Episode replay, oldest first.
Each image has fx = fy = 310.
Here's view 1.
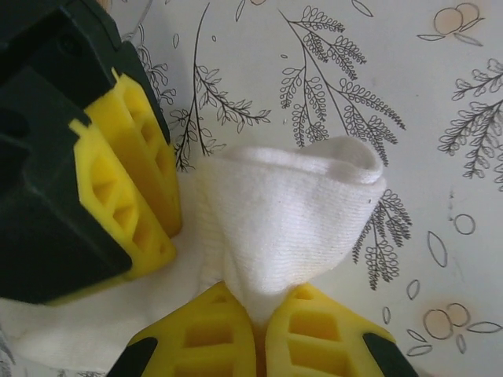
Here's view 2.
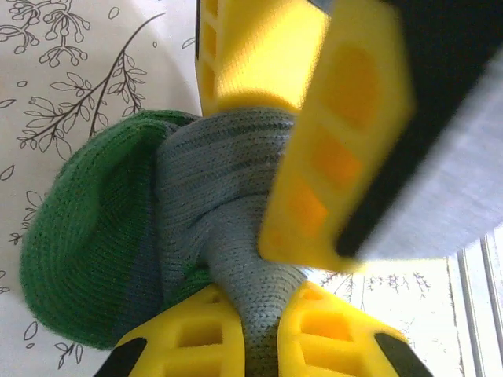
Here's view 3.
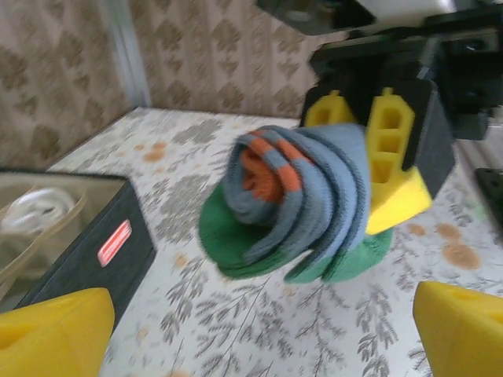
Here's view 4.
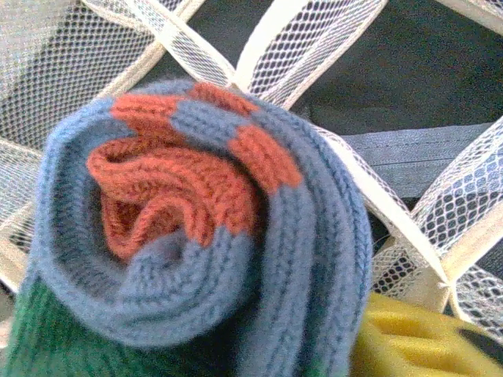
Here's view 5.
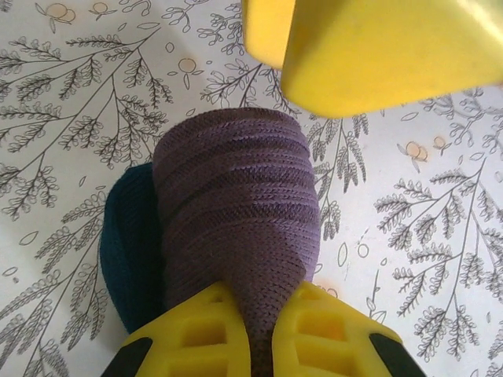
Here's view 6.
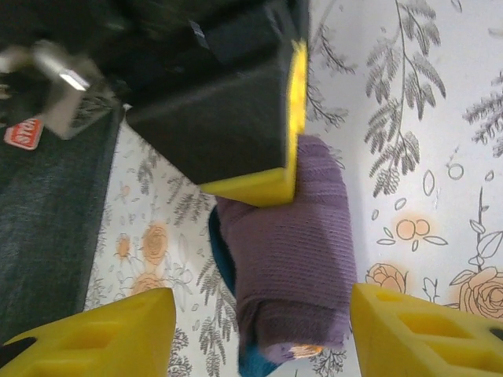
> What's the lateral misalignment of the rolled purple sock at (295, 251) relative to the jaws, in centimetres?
1.3 cm to the right
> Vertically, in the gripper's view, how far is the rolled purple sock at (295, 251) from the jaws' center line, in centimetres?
0.3 cm up
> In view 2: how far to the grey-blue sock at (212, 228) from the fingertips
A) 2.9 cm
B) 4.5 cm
A
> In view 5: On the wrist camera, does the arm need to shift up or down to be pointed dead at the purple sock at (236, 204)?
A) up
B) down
A
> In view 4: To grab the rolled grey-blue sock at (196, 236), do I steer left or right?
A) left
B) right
A
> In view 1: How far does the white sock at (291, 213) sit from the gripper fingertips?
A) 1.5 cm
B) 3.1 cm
B
